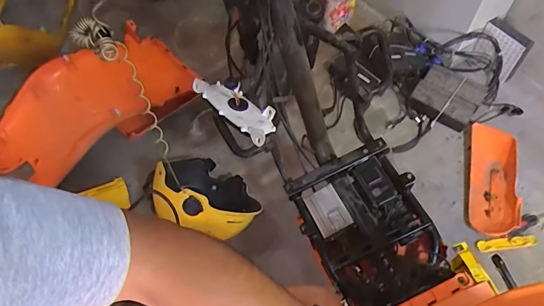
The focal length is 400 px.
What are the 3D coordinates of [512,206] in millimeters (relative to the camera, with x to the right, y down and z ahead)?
(599, 133, 985)

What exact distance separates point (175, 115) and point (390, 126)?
61.2 cm

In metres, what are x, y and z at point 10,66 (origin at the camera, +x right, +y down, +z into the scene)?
(-0.698, -0.232, 1.058)

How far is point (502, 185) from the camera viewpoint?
103.1 cm

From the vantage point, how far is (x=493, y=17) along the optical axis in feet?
3.89

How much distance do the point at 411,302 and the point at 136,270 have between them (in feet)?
1.68

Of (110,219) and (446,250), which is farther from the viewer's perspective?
(446,250)

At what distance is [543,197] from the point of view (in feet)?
3.38

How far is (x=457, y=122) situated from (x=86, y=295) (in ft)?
3.59

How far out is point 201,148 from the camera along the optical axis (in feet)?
3.48

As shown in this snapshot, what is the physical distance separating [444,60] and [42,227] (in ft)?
4.11

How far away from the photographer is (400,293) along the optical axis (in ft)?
2.28

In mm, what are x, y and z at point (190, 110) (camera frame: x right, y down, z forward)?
(-226, -117, 1096)

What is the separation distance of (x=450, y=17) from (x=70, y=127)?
1.11 meters

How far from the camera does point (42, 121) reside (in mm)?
1064

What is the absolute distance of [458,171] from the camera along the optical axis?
107.3 centimetres

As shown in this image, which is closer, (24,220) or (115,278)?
(24,220)

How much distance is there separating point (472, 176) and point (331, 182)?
482 millimetres

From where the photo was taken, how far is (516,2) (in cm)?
116.6

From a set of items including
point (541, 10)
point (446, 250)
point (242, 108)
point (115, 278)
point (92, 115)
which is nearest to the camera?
point (115, 278)

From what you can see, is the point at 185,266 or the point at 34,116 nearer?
the point at 185,266

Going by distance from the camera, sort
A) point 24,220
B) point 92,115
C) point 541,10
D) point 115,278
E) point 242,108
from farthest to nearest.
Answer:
point 541,10 → point 92,115 → point 242,108 → point 115,278 → point 24,220

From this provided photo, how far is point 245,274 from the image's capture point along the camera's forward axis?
0.993ft
